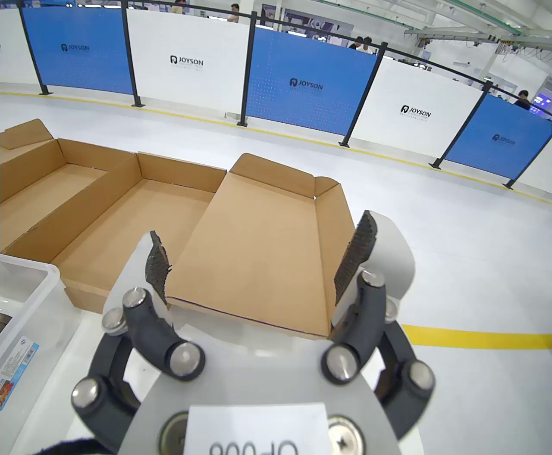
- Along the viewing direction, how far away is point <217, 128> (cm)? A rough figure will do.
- Depth: 224 centimetres.
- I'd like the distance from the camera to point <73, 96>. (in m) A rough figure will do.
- Looks like 2.32 metres.
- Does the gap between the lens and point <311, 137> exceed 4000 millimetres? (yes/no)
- no
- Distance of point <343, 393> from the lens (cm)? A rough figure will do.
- Around 5 centimetres.
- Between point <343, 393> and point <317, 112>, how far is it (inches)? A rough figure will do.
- The distance is about 107 inches.
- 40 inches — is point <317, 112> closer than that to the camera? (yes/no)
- no
